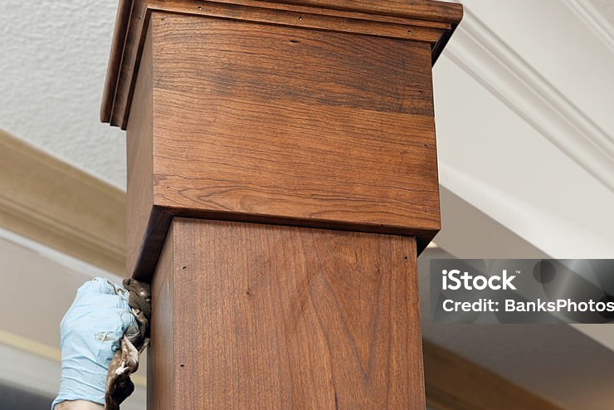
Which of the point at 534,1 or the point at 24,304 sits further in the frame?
the point at 24,304

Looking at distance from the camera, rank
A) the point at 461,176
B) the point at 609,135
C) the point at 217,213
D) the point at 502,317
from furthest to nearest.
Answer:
the point at 502,317 → the point at 609,135 → the point at 461,176 → the point at 217,213

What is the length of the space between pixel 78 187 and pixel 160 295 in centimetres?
138

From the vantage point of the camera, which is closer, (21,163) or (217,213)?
(217,213)

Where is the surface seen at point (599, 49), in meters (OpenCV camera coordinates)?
(0.58, -0.31, 1.83)

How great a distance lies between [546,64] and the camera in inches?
69.3

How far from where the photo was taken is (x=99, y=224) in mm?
2284

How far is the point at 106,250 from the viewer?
2.29 metres

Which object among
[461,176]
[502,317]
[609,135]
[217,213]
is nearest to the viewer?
[217,213]

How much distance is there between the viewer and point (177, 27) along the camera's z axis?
90cm

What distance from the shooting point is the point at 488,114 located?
1.66 m

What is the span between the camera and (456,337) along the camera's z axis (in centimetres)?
314

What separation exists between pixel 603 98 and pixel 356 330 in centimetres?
125

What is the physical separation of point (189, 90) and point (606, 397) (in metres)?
3.07

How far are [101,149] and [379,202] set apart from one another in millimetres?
1362

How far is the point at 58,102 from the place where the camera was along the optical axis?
1964 mm

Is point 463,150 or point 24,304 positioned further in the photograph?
point 24,304

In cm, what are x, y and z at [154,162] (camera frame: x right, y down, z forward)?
(-14, -4, 84)

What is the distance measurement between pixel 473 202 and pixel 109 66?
76 centimetres

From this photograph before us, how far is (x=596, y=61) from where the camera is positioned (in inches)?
72.9

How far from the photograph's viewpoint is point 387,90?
0.94 metres

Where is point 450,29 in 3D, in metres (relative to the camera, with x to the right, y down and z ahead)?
(0.15, -0.19, 0.99)

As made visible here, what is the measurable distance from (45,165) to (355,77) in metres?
1.38
